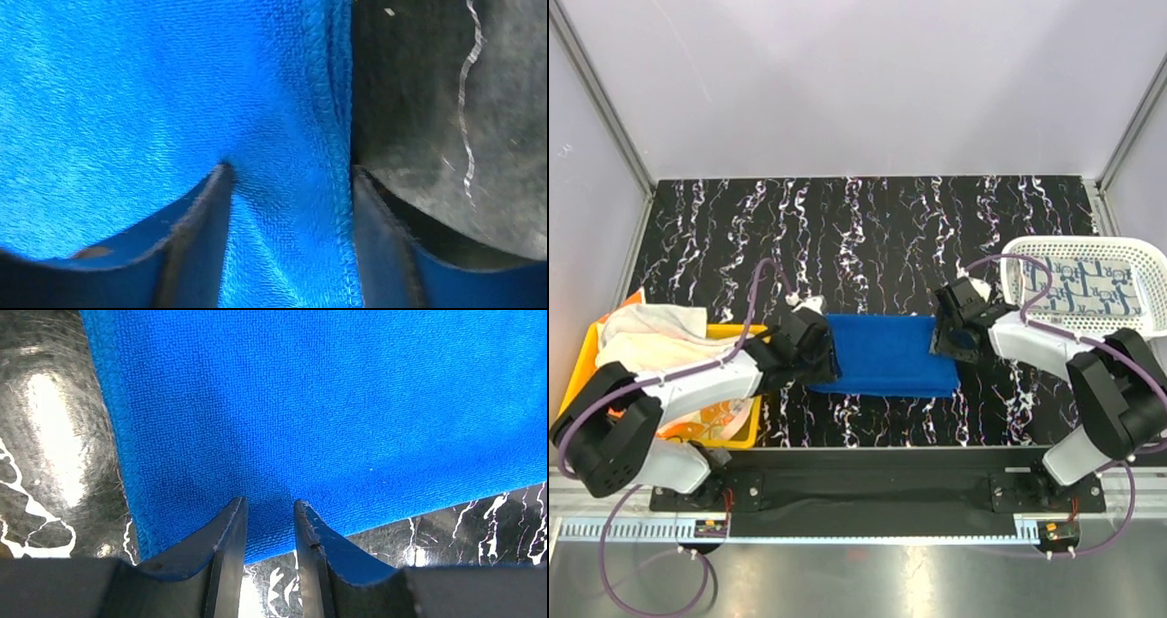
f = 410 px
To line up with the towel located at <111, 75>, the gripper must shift left.
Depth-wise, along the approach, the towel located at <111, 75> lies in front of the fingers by 2 cm.
